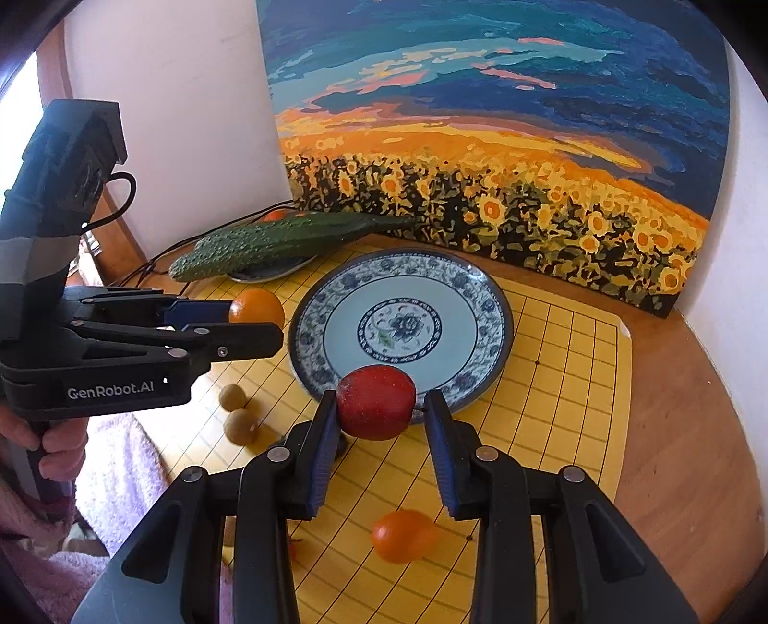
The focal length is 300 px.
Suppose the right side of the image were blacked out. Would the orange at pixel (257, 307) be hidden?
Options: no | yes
no
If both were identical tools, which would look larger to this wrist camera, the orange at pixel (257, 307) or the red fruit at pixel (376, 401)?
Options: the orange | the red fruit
the red fruit
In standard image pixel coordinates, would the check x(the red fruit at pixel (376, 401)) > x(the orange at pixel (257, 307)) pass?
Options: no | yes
yes
